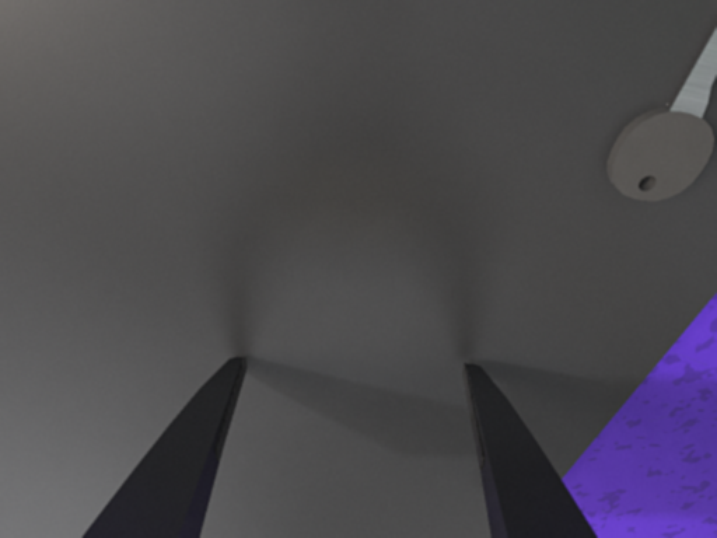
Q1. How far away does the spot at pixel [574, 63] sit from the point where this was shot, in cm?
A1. 11.0 cm

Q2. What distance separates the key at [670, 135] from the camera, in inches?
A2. 4.5 in

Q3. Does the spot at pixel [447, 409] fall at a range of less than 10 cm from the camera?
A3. No

